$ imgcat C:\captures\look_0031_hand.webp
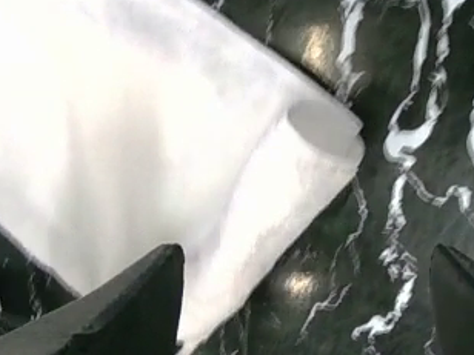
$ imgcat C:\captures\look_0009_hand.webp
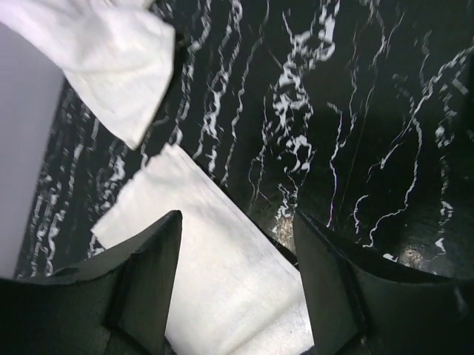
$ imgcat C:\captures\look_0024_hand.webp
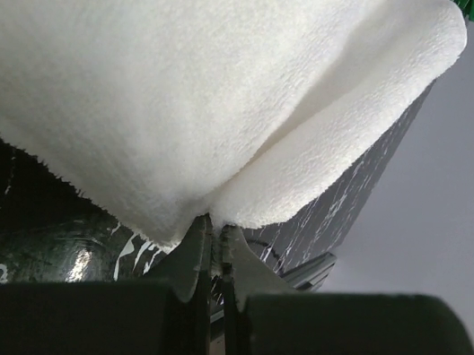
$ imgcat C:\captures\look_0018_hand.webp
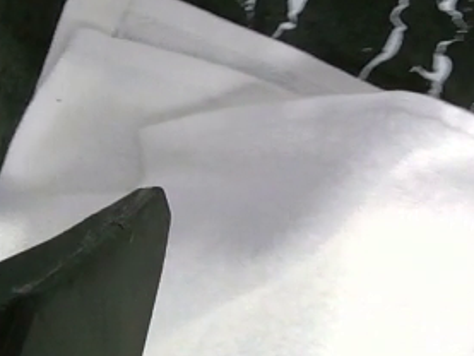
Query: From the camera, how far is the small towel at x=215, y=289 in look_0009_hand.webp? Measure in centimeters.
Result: 35.0 centimeters
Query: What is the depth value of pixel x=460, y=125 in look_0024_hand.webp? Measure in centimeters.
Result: 67.2 centimeters
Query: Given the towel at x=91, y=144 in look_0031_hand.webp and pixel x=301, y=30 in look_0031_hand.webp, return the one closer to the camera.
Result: pixel x=301, y=30 in look_0031_hand.webp
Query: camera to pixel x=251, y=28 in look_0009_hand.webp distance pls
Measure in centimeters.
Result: 38.6 centimeters
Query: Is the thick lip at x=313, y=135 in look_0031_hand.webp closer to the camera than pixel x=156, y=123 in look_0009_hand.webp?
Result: yep
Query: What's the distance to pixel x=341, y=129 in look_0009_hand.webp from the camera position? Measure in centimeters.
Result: 31.5 centimeters
